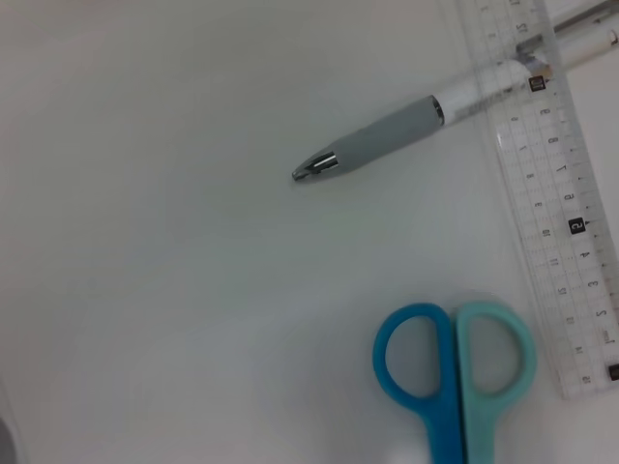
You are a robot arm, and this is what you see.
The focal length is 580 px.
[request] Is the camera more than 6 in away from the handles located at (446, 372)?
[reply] yes
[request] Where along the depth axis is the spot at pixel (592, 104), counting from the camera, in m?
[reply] about 0.207 m
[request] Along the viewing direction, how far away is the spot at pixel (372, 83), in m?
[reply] about 0.212 m
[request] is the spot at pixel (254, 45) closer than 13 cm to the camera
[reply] no
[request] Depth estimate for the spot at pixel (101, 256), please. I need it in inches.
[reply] about 8.2 in
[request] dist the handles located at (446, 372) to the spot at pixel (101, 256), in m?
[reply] about 0.125 m
